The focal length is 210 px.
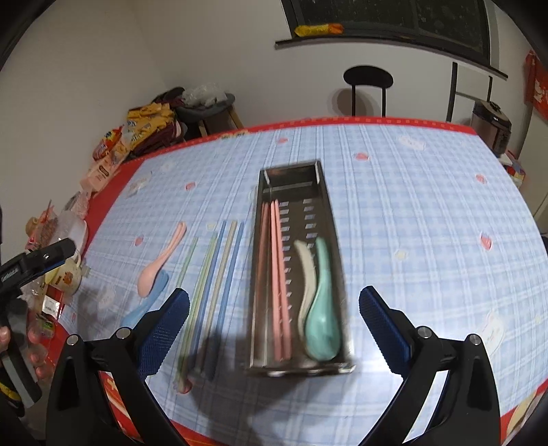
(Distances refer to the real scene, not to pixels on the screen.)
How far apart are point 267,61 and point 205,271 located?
1.14 metres

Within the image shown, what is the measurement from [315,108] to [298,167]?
3.298ft

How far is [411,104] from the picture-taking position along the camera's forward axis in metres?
0.90

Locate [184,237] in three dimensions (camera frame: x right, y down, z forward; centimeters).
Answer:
(-15.1, 1.5, 33.8)

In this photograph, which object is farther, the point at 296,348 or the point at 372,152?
the point at 372,152

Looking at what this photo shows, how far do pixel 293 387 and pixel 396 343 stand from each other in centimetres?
16.3

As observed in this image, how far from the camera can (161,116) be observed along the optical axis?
2.673ft

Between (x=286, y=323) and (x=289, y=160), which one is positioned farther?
(x=289, y=160)

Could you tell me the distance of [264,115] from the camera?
1.16 metres

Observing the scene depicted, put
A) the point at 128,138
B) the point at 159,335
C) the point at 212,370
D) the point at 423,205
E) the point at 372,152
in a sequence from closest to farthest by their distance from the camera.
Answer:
the point at 159,335
the point at 212,370
the point at 423,205
the point at 372,152
the point at 128,138

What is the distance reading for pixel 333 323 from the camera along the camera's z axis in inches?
7.59

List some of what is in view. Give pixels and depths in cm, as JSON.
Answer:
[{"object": "steel utensil tray", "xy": [328, 205], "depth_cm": 25.1}, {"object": "teal spoon", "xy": [324, 319], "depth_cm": 19.5}, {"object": "black stool", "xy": [368, 82], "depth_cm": 74.6}, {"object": "cream spoon", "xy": [306, 270], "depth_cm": 22.9}]

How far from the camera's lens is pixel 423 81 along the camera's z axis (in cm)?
74.9

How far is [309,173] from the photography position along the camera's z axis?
32.5 centimetres

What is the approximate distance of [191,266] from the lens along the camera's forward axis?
296 millimetres

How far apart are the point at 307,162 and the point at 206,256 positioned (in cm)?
21.0

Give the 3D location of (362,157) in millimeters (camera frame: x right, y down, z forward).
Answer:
(166, -132, 351)

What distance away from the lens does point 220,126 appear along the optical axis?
3.936ft
